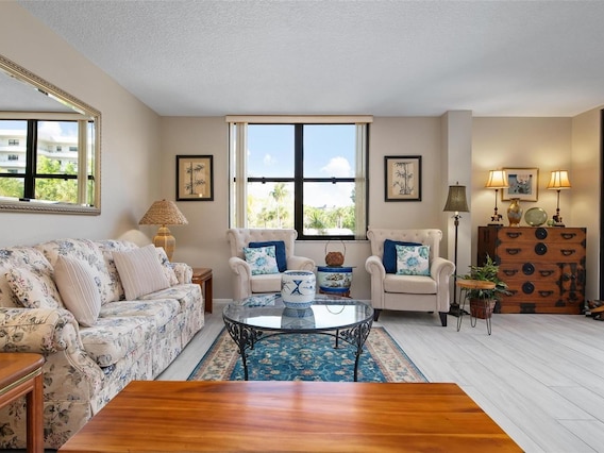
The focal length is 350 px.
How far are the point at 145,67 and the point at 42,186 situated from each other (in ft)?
4.67

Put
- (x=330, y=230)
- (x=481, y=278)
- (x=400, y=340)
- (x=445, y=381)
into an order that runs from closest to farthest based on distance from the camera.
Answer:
(x=445, y=381), (x=400, y=340), (x=481, y=278), (x=330, y=230)

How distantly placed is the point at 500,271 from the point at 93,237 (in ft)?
14.4

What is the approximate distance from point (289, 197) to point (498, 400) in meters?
3.37

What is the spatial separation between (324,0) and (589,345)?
3583mm

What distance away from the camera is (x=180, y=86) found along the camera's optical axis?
3.70 m

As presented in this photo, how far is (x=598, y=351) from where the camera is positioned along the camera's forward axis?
116 inches

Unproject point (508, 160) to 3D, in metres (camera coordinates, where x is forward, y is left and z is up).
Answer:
(4.67, -2.78, 0.89)

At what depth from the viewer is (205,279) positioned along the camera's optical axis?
153 inches

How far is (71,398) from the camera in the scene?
162cm

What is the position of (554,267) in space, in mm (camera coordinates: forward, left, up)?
(4136, -3006, -486)

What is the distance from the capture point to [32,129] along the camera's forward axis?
2.48m

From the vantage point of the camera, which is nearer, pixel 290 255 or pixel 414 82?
pixel 414 82

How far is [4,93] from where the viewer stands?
226 cm

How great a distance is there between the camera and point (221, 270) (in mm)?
4733

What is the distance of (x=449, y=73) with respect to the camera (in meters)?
3.33

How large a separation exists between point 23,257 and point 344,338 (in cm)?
204

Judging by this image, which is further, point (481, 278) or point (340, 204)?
point (340, 204)

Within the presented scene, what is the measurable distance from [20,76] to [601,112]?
231 inches

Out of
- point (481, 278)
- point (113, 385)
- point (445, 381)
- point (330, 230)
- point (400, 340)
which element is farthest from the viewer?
point (330, 230)

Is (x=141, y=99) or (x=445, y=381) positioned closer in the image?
(x=445, y=381)

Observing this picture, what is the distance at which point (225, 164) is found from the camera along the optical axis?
4724 mm

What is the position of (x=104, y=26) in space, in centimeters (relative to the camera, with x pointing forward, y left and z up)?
(257, 144, 147)
